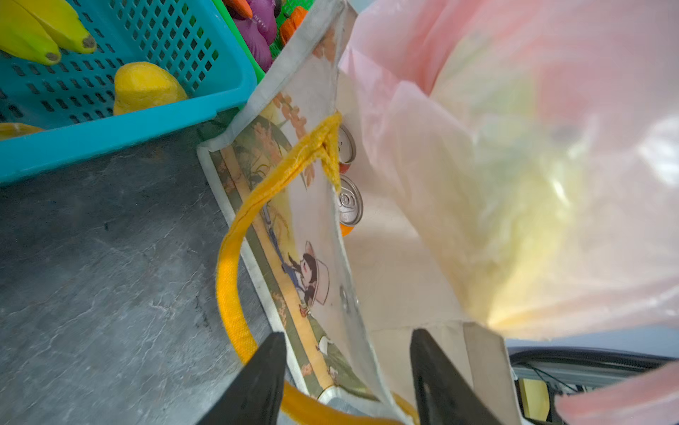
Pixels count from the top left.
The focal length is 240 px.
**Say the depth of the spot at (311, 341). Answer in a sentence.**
Measured from the camera, the spot at (311, 341) is 28.8 cm away.

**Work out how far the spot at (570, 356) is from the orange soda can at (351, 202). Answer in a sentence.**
The actual distance between the spot at (570, 356) and the orange soda can at (351, 202) is close to 57.3 cm.

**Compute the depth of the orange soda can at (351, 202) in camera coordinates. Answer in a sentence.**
The photo places the orange soda can at (351, 202) at a depth of 25.2 cm.

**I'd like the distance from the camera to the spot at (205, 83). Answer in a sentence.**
The camera's distance to the spot at (205, 83) comes out to 23.6 cm.

